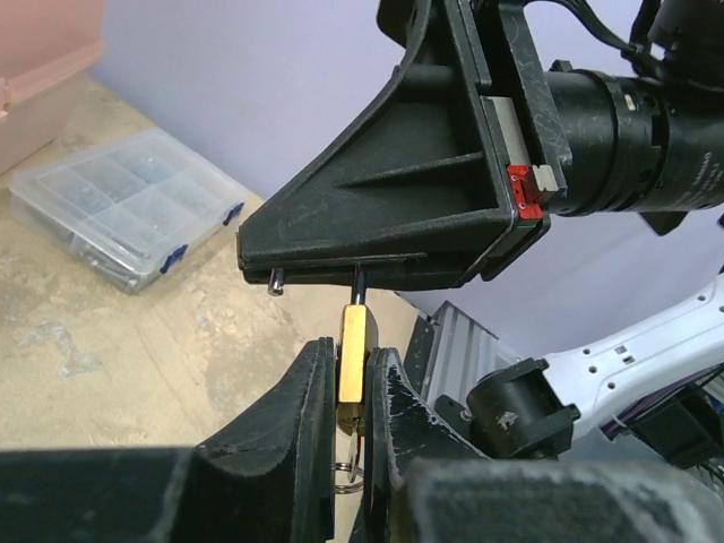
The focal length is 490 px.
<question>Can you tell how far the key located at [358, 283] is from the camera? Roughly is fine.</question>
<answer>Somewhere near 16 centimeters.</answer>
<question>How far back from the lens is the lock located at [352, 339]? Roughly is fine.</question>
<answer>The depth is 13 centimeters.</answer>
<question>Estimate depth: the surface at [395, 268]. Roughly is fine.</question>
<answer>It's 17 centimeters away.</answer>
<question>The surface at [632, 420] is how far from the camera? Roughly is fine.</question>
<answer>Maybe 68 centimeters.</answer>
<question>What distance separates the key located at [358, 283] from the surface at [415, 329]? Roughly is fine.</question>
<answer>Somewhere around 50 centimeters.</answer>
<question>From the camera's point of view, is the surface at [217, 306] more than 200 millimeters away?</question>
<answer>Yes.</answer>
